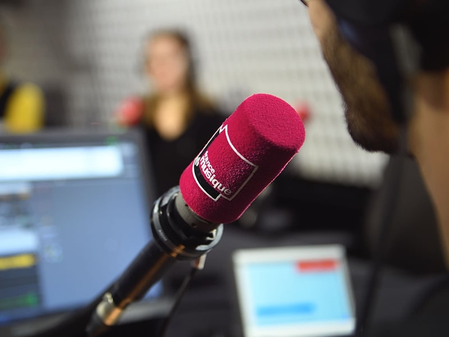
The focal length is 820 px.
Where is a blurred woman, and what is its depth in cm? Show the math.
Location: (171, 108)
Edges: (168, 30), (174, 185)
Size in the image = sqrt((174 - 168)**2 + (185 - 30)**2) = 155 px
True size ~ 48.8 cm
Depth = focal length * true size / size in the image = 820 * 48.8 / 155 = 258.2 cm
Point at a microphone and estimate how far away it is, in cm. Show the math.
Location: (129, 112)
Edges: (119, 124), (141, 99)
Size in the image = sqrt((141 - 119)**2 + (124 - 99)**2) = 33 px
True size ~ 10.2 cm
Depth = focal length * true size / size in the image = 820 * 10.2 / 33 = 253.5 cm
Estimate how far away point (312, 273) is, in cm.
136.5
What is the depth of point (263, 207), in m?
1.940
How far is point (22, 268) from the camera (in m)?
1.270
